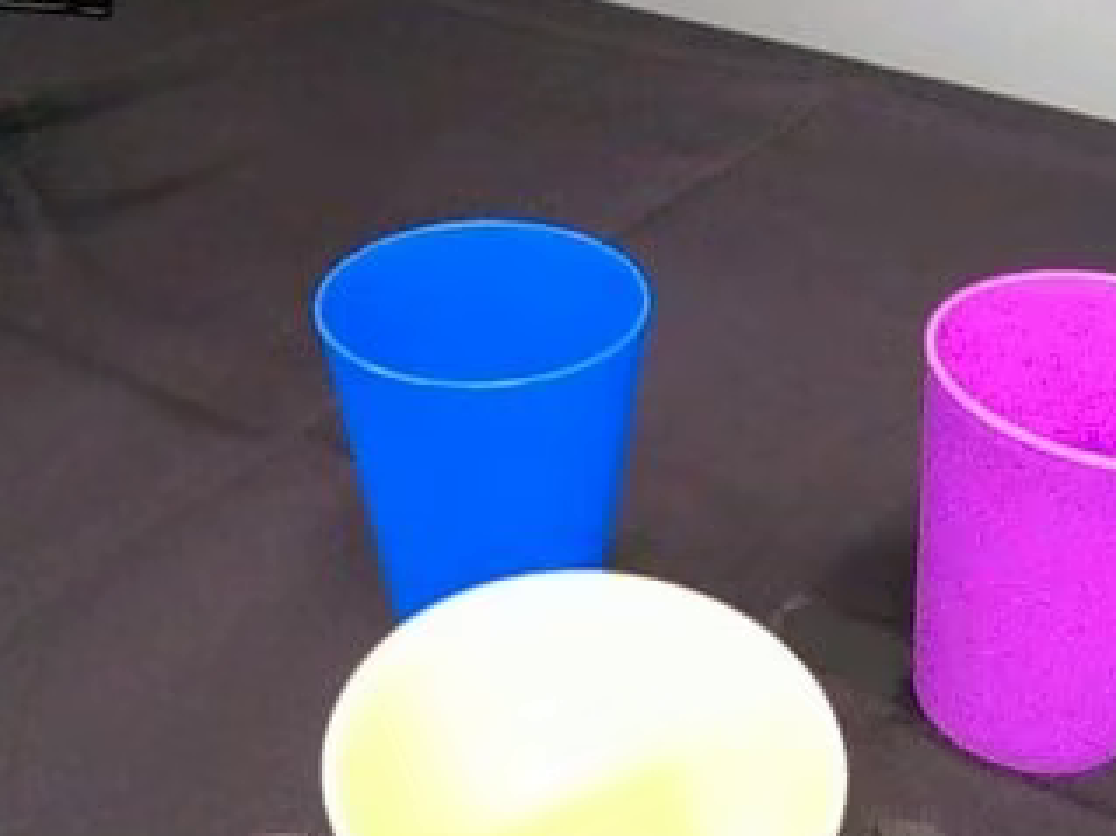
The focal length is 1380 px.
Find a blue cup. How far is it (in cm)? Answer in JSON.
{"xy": [481, 418], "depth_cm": 24.0}
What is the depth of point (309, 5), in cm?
66.7
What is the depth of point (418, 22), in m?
0.64
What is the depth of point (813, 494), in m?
0.34
